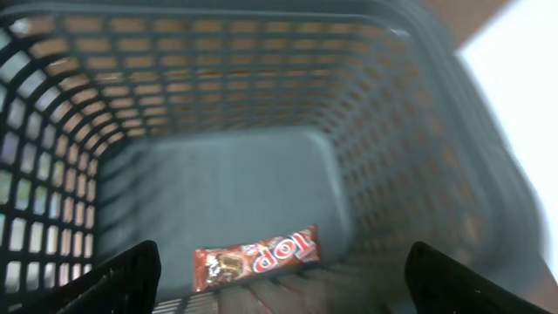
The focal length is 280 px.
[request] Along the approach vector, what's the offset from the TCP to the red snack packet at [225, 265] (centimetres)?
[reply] 20.7 cm
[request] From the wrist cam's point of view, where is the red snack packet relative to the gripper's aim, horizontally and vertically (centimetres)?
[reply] left 7.5 cm and down 22.7 cm
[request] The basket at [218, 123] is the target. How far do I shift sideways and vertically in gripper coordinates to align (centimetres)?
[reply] left 9.4 cm and down 6.9 cm
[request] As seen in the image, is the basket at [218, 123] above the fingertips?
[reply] yes
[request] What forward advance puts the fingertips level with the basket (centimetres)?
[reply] 33.2 cm
